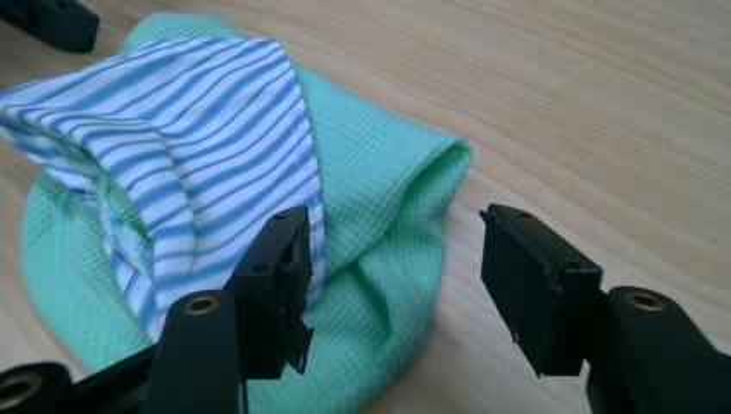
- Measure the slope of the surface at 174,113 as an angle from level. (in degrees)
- 15°
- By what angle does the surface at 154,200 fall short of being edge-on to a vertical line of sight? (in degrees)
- 70°
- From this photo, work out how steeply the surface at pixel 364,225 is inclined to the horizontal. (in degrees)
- 35°
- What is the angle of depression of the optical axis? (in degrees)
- 60°
